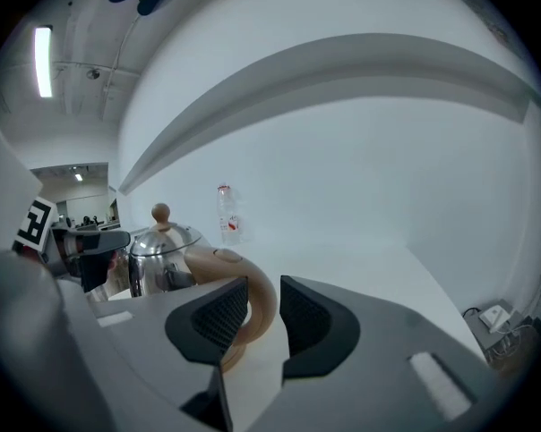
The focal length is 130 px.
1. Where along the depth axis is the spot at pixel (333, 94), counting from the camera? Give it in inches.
14.7 inches
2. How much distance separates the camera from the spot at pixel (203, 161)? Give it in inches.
28.0 inches
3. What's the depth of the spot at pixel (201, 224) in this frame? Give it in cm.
82.7 centimeters
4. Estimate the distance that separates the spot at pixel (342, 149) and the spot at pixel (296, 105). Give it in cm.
25.5 centimeters
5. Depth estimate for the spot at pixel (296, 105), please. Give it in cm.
44.2 centimeters
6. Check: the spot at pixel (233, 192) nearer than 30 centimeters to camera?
no
